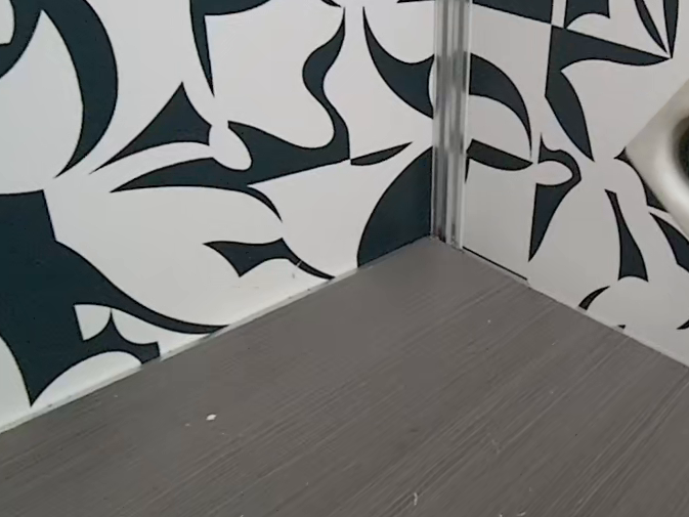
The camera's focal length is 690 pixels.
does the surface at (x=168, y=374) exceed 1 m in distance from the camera nope
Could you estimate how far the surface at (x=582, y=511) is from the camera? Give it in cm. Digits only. 54.3
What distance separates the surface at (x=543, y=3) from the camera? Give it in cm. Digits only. 79.0
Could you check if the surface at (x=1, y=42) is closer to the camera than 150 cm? yep
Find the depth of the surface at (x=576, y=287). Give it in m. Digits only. 0.871
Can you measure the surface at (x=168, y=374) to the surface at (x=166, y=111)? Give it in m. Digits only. 0.243
